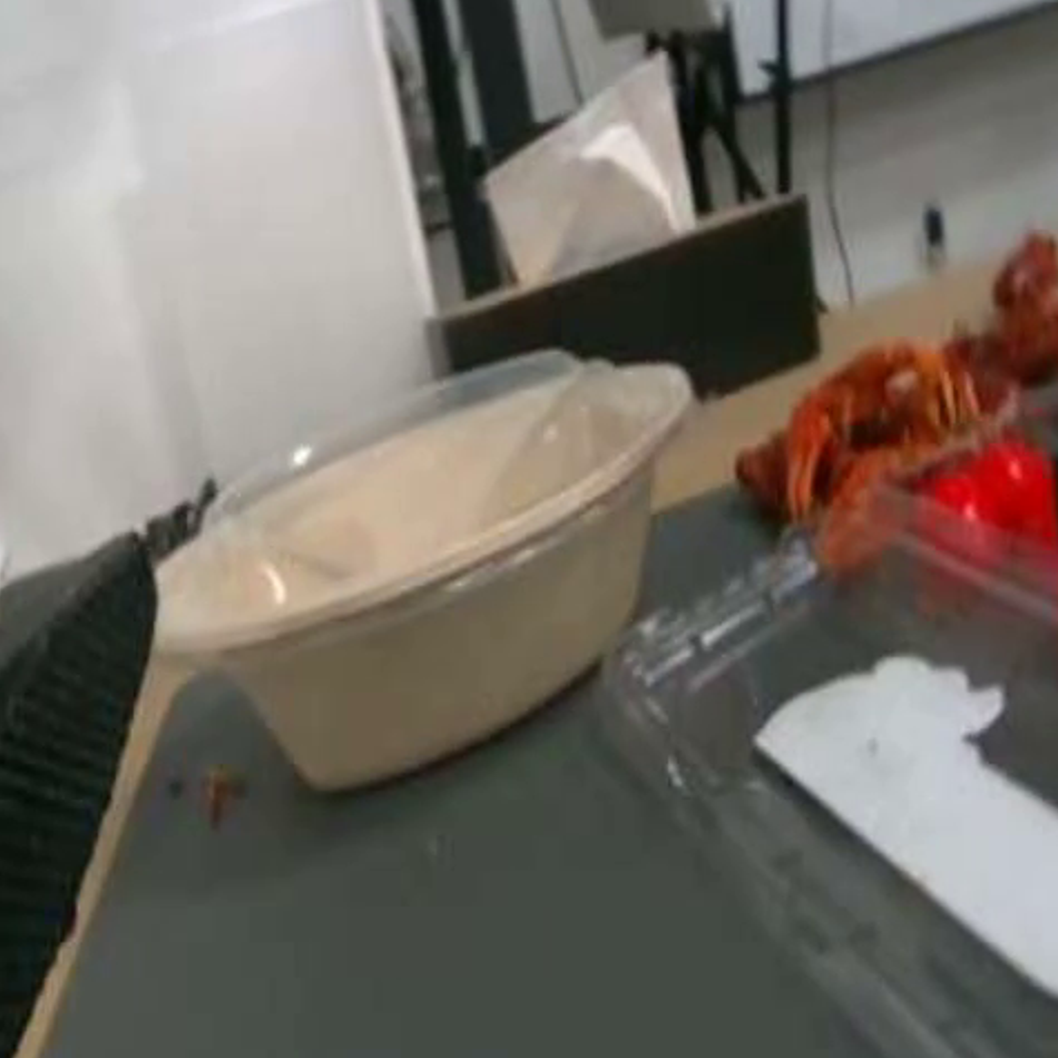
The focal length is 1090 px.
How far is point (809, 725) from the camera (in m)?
0.314
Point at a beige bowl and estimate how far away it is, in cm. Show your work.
Location: (444, 580)
Opposite edges: (234, 683), (665, 451)
Span in the image = sqrt((665 - 234)**2 + (683 - 451)**2) = 489 px
True span ~ 15.0 cm
Distance = focal length * true span / span in the image = 1090 * 15.0 / 489 = 33.4 cm
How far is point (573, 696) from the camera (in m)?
0.376
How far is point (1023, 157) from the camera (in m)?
2.926
